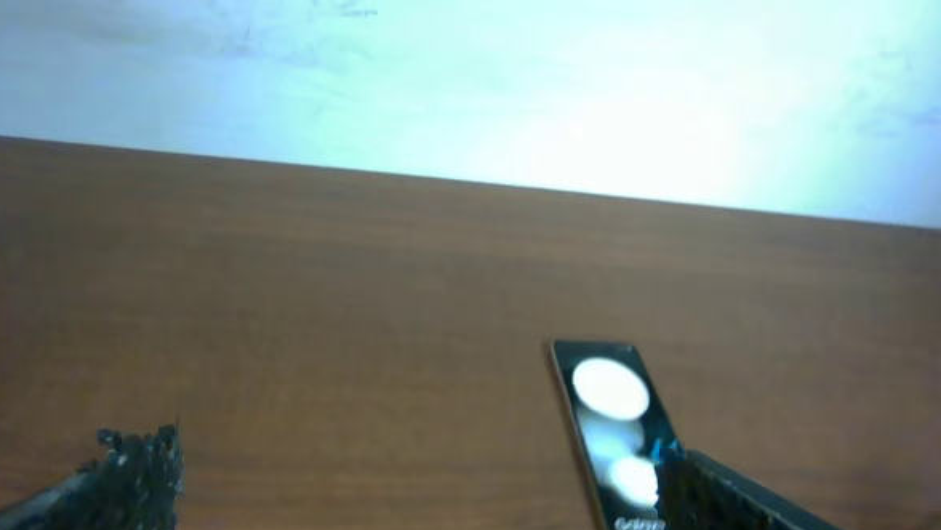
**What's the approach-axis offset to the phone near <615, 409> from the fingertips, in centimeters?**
22.3 centimeters.

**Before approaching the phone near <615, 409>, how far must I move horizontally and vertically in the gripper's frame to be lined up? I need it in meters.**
0.132 meters to the right, 0.167 meters down.

